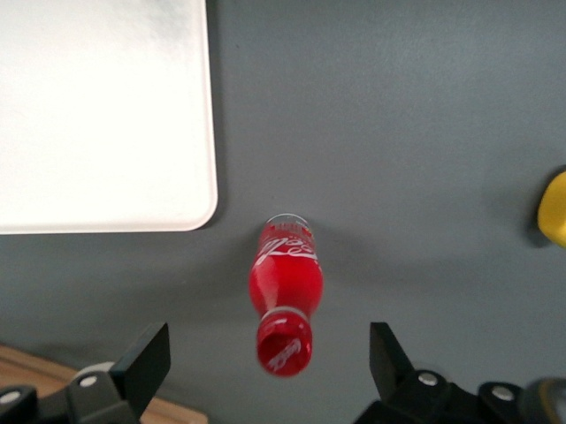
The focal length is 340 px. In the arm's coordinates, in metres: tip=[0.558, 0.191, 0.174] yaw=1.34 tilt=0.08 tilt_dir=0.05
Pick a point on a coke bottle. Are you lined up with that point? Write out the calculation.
Coke bottle: at (285, 278)
Going straight down, the gripper lands at: (268, 301)
Gap right in the picture: about 0.009 m
Gap up in the picture: about 0.001 m
Picture right, in the arm's axes = (cos(yaw), sin(yaw)) = (cos(1.34), sin(1.34)) = (0.229, 0.973)
Picture up, in the arm's axes = (-sin(yaw), cos(yaw)) = (-0.973, 0.229)
Move = gap right * picture right + gap up * picture up = 0.009 * (0.229, 0.973) + 0.001 * (-0.973, 0.229) = (0.001, 0.009) m
Target = tip + move = (0.558, 0.191) + (0.001, 0.009) = (0.559, 0.200) m
Distance to move = sqrt(0.001^2 + 0.009^2) = 0.009 m
Lined up (within 0.02 m)? 0.009 < 0.02, so yes
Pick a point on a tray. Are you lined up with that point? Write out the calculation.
Tray: at (106, 116)
Going straight down, the gripper lands at: (268, 301)
Gap right in the picture: about -0.149 m
Gap up in the picture: about 0.110 m
Picture right, in the arm's axes = (cos(yaw), sin(yaw)) = (cos(1.34), sin(1.34)) = (0.229, 0.973)
Picture up, in the arm's axes = (-sin(yaw), cos(yaw)) = (-0.973, 0.229)
Move = gap right * picture right + gap up * picture up = -0.149 * (0.229, 0.973) + 0.110 * (-0.973, 0.229) = (-0.141, -0.120) m
Target = tip + move = (0.558, 0.191) + (-0.141, -0.120) = (0.417, 0.071) m
Distance to move = sqrt((-0.141)^2 + (-0.120)^2) = 0.185 m
Lined up (within 0.02 m)? 0.185 >= 0.02, so no
